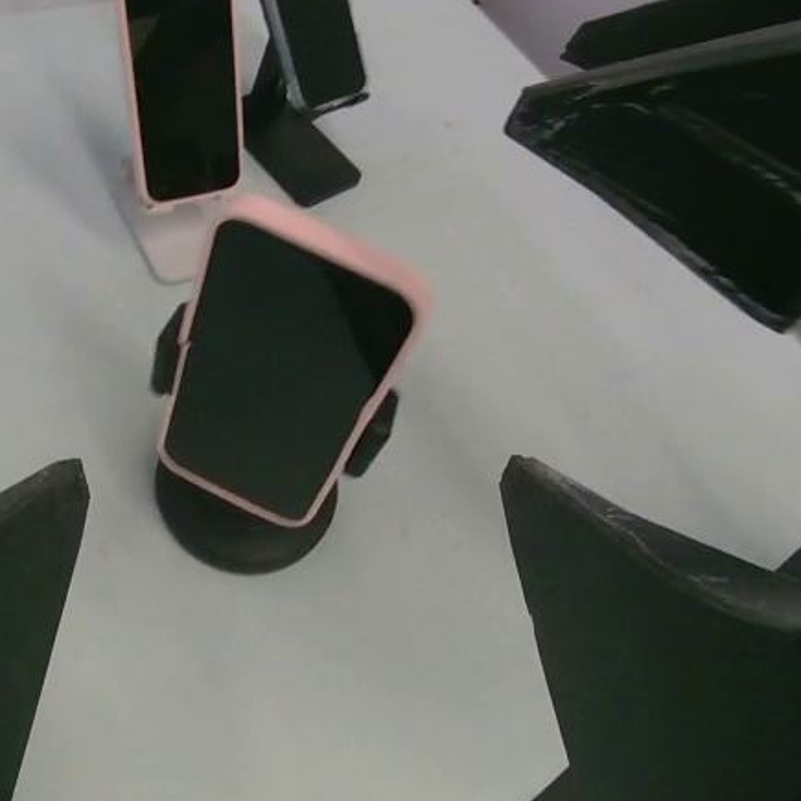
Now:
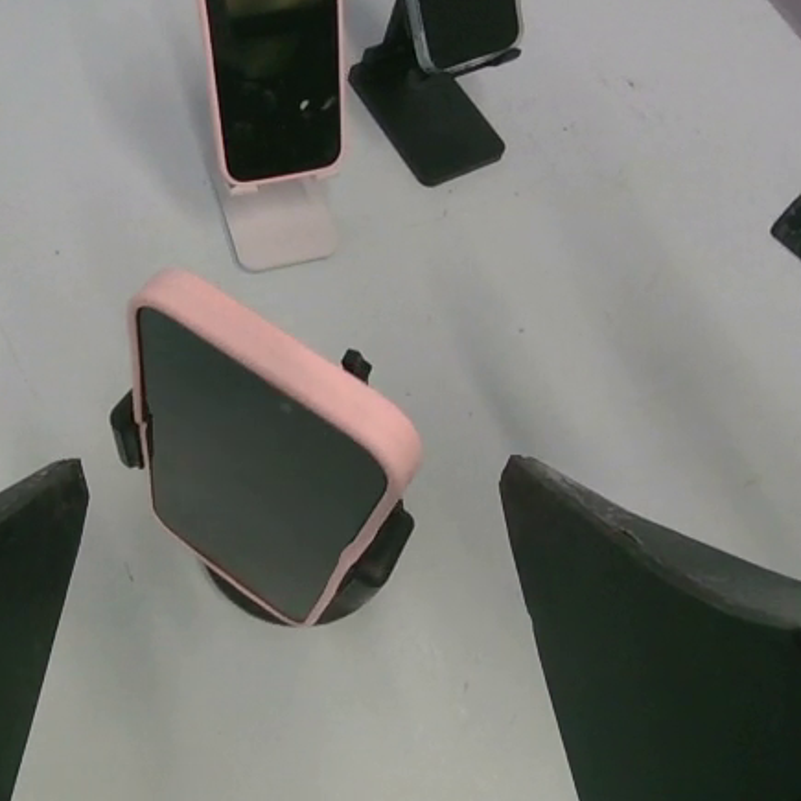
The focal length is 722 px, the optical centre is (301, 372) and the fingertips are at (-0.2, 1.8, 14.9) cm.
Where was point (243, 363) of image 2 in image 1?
[311, 248]
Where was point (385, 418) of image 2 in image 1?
[412, 274]
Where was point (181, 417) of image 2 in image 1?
[220, 329]
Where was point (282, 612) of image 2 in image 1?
[279, 512]
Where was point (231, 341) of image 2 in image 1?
[296, 235]
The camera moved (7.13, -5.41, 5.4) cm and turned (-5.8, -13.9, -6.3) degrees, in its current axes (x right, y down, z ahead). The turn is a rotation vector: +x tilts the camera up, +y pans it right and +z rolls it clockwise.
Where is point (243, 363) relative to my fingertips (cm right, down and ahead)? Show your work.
In image 1: (311, 248)
Lens distortion: small
With the camera's turn undone = (311, 248) rotated by (5.8, 13.9, 6.3) degrees = (511, 177)
Disparity in x = 511 − 243 = 268 px
Pixels from centre = 511 − 301 = 210 px
Depth = (focal length × move right − pixels from centre × move ahead) / disparity = (722 × 7.13 − 210 × 5.4) / 268 = (5147.86 − 1134) / 268 = 4013.86 / 268 = 15.0 cm
Right of the camera = (x − centre x) × depth / focal length = (243 − 301) × 15.0 / 722 = -1.2 cm
Down from the camera = (y − centre y) × depth / focal length = (363 − 372) × 15.0 / 722 = -0.2 cm
From the fingertips = (right, down, depth) − fingertips = (-1.2, -0.2, 15.0) − (-0.2, 1.8, 14.9) = (-1.0, -2.0, 0.1) cm
Would closing now pinch that exact spot? no
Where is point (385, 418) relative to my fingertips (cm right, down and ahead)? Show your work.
In image 1: (412, 274)
Lens distortion: small
With the camera's turn undone = (412, 274) rotated by (5.8, 13.9, 6.3) degrees = (622, 212)
Disparity in x = 622 − 385 = 237 px
Pixels from centre = 622 − 301 = 321 px
Depth = (focal length × move right − pixels from centre × move ahead) / disparity = (722 × 7.13 − 321 × 5.4) / 237 = (5147.86 − 1733.4) / 237 = 3414.46 / 237 = 14.4 cm
Right of the camera = (x − centre x) × depth / focal length = (385 − 301) × 14.4 / 722 = 1.7 cm
Down from the camera = (y − centre y) × depth / focal length = (418 − 372) × 14.4 / 722 = 0.9 cm
From the fingertips = (right, down, depth) − fingertips = (1.7, 0.9, 14.4) − (-0.2, 1.8, 14.9) = (1.9, -0.9, -0.5) cm
Would closing now pinch that exact spot? yes
